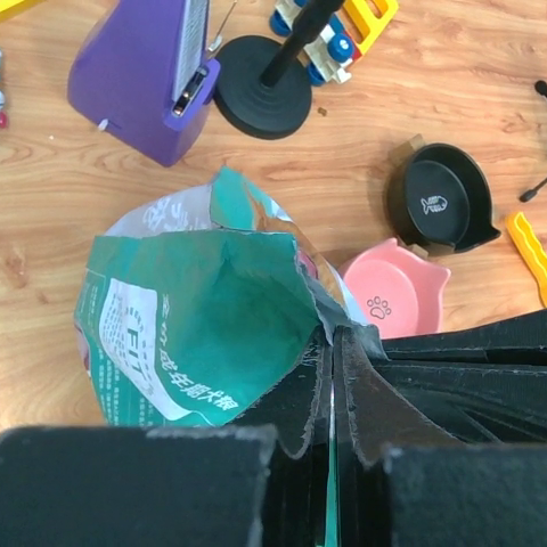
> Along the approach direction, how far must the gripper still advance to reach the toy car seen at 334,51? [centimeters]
41.9 centimeters
